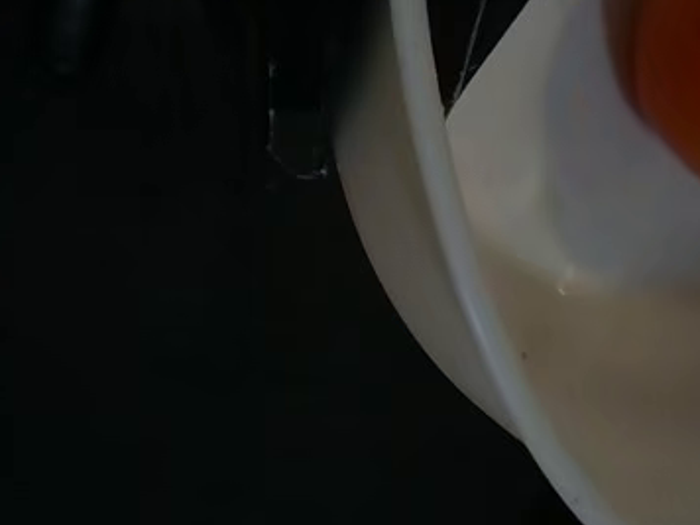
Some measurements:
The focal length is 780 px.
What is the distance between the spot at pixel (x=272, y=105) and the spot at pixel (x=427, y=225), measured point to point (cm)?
Measured in 3D, the distance from the spot at pixel (x=272, y=105) to the spot at pixel (x=427, y=225) is 2.2 cm.
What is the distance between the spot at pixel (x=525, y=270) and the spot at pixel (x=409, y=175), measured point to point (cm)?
Measured in 3D, the distance from the spot at pixel (x=525, y=270) to the spot at pixel (x=409, y=175) is 7.3 cm.
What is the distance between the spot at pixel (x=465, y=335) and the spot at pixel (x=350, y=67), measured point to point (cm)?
Measured in 3D, the distance from the spot at pixel (x=465, y=335) to the spot at pixel (x=350, y=67) is 2.7 cm.
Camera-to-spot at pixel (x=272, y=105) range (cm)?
The spot at pixel (x=272, y=105) has a depth from the camera of 7.8 cm.
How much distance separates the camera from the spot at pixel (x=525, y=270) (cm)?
The spot at pixel (x=525, y=270) appears at a camera distance of 13.7 cm.
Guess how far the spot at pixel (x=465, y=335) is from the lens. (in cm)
The spot at pixel (x=465, y=335) lies at roughly 7.0 cm from the camera.
